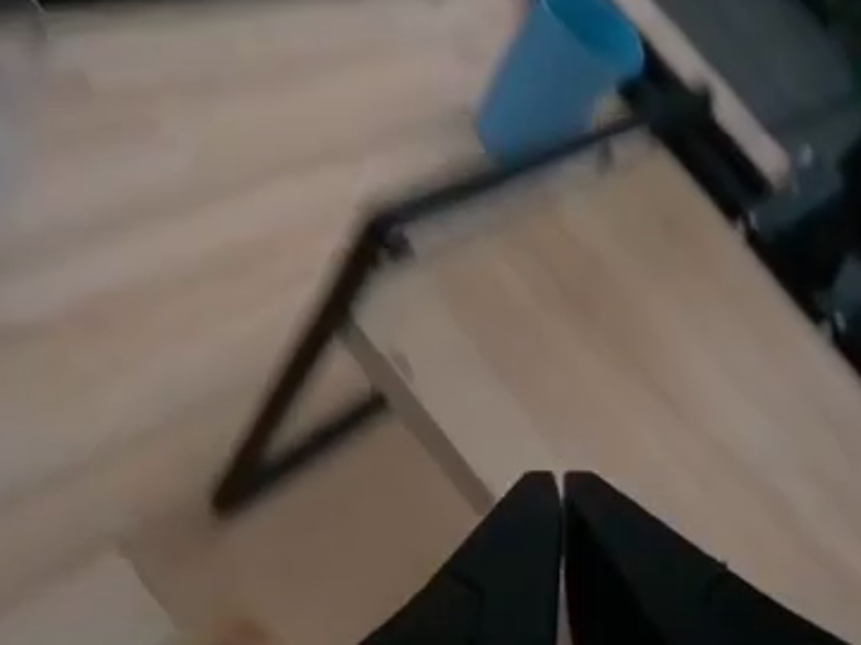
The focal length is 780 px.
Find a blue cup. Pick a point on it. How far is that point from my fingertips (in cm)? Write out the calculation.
Where the fingertips would meet: pixel (562, 516), depth: about 11.0 cm
Blue cup: pixel (572, 53), depth: about 45.5 cm
Ahead = object depth - fingertip depth = 45.5 - 11.0 = 34.5 cm
Right of the fingertips: about 3.8 cm
Down from the fingertips: about -21.2 cm
Total distance = sqrt(ahead^2 + right^2 + down^2) = sqrt(34.5^2 + 3.8^2 + (-21.2)^2) = 40.7 cm
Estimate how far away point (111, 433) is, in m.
0.30
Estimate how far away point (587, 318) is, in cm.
25.8
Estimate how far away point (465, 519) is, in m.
0.37
